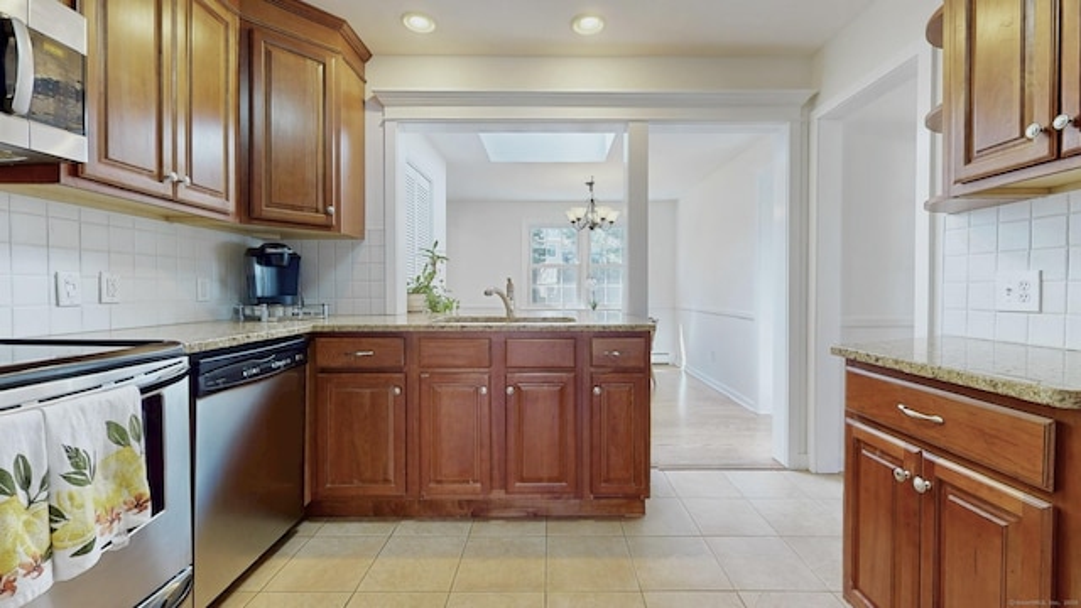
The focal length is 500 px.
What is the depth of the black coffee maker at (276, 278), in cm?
248.0
